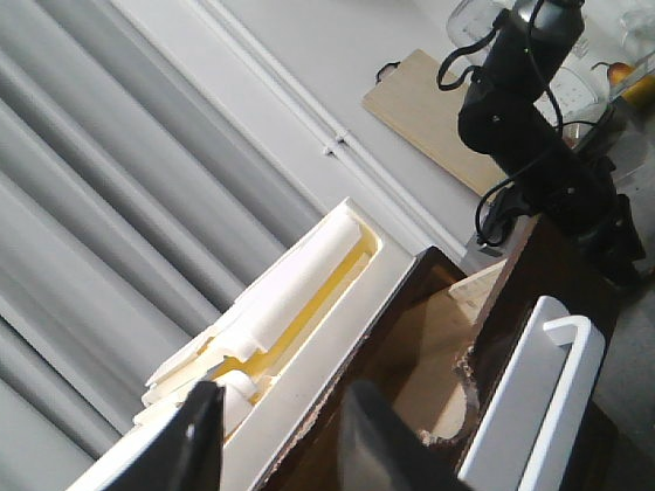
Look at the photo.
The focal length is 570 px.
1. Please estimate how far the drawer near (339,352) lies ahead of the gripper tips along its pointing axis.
24.2 cm
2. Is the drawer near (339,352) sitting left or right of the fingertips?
right
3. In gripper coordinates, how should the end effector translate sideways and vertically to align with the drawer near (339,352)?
4.3 cm right / 12.4 cm down
